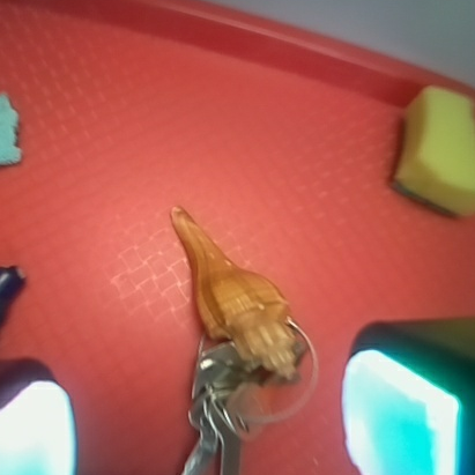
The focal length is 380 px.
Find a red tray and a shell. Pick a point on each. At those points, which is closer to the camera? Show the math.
Red tray: at (157, 99), depth ~ 19.4 cm
Shell: at (243, 307), depth ~ 14.4 cm
Depths: 14.4 < 19.4
Closer: shell
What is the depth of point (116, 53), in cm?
19.6
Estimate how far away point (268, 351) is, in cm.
14.3
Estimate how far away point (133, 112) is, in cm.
19.0
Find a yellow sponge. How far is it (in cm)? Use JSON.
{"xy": [445, 171], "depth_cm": 18.0}
